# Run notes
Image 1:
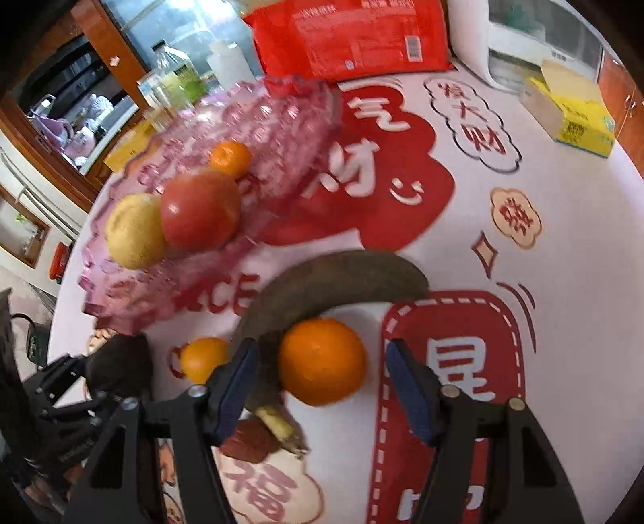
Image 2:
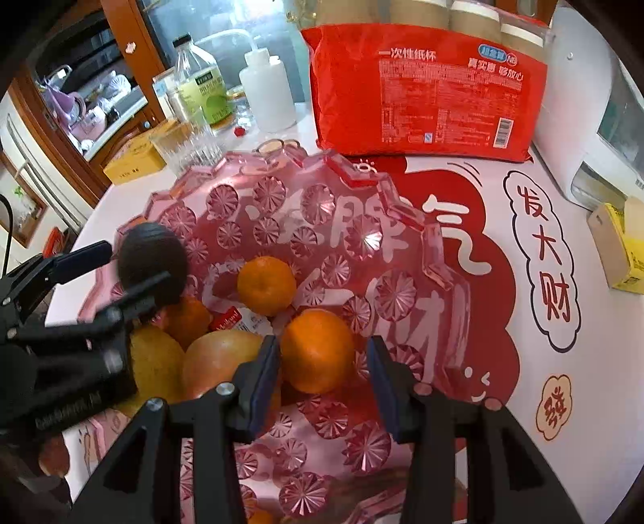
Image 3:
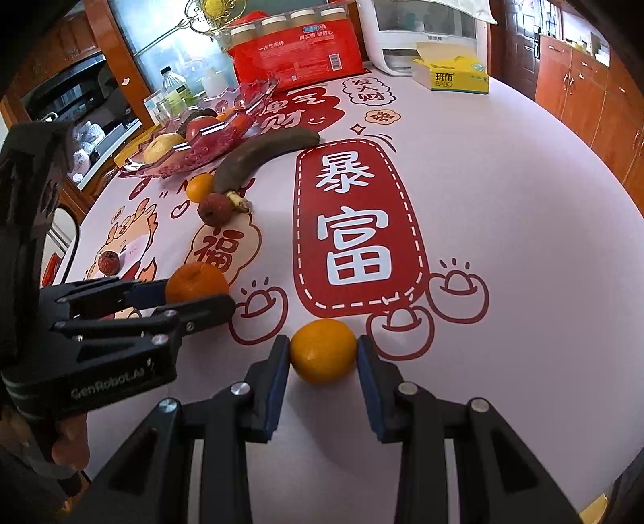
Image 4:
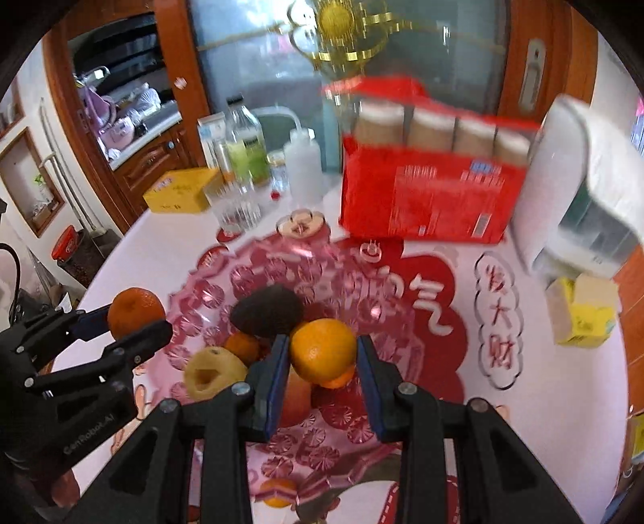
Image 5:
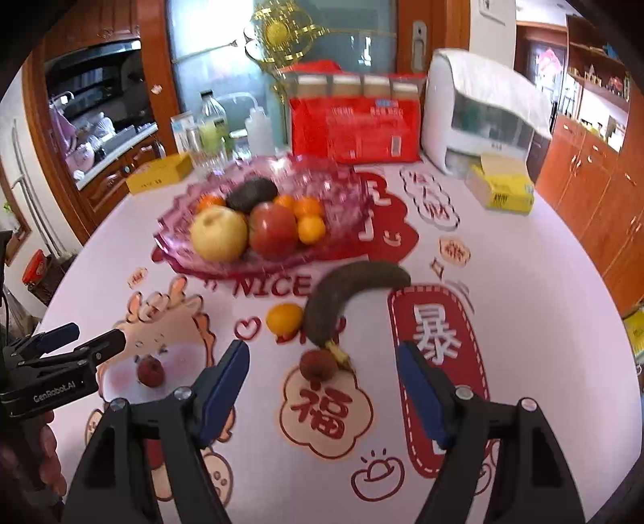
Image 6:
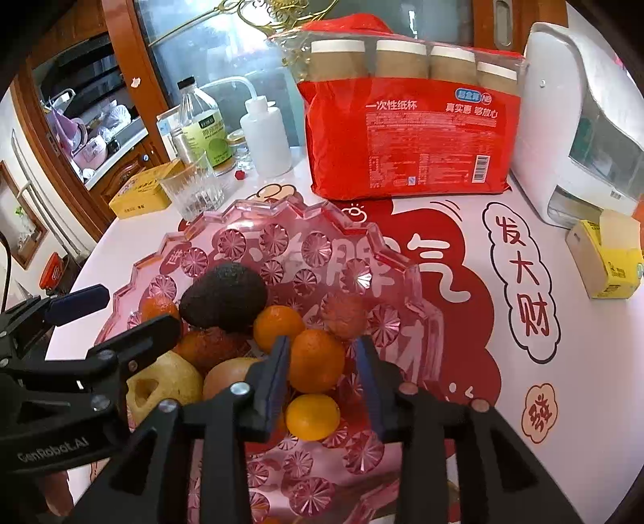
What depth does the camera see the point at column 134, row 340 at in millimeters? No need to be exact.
About 81 mm

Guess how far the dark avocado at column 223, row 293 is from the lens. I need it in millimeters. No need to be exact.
About 173 mm

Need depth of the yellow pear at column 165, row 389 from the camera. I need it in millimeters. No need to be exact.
About 123 mm

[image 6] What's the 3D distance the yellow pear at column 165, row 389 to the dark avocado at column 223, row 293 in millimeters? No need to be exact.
About 83 mm

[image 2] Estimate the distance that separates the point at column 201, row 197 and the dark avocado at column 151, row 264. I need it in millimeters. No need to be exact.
About 92 mm

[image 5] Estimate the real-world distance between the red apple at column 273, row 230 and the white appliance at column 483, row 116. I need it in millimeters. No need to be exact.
About 481 mm

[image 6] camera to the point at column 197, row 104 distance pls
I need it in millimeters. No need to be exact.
About 290 mm

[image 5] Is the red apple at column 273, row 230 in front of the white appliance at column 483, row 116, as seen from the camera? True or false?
True

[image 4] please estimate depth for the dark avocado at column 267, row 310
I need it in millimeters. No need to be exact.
About 244 mm

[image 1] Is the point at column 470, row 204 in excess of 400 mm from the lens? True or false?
False

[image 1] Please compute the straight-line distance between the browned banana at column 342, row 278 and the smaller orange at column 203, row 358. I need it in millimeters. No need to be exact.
About 96 mm

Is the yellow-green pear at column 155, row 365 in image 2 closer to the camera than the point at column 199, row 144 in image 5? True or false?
True

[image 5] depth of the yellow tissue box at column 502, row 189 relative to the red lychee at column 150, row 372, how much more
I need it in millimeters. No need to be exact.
About 166 mm

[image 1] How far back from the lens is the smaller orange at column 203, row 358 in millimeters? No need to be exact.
About 131 mm

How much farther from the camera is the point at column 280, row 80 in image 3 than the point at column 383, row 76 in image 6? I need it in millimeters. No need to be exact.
226 mm

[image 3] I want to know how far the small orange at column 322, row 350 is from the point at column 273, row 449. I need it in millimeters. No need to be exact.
About 69 mm

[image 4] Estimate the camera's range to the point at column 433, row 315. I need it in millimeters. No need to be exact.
About 290 mm

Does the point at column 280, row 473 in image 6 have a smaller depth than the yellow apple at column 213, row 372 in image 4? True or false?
True

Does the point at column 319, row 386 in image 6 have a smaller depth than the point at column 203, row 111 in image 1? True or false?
True

